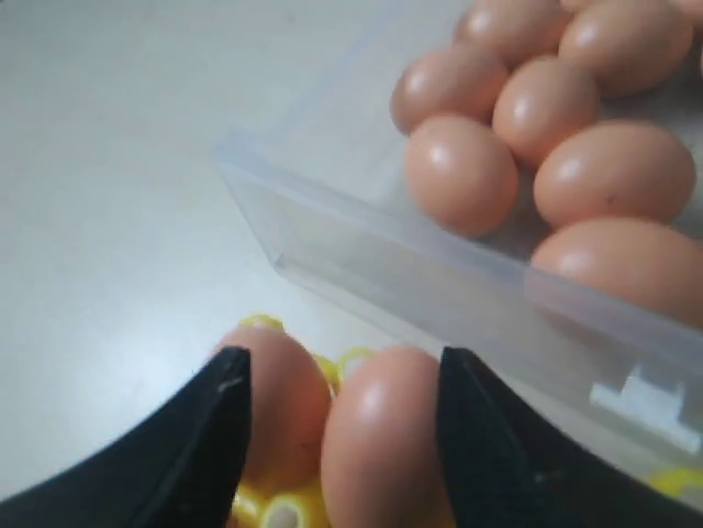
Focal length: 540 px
**Estimate the left/right move needed to align the gripper with the box at (337, 241). Measure in centimetres. Positive means right.**
-0.3

**Please state the horizontal and vertical adjustment that aligns the gripper's axis with the brown egg at (459, 169). Measure in centimetres. Use signs: + is right and down.**
(4.5, -2.4)

**how far ahead along the gripper direction is the box at (337, 241)
Measure in centimetres.**
10.0

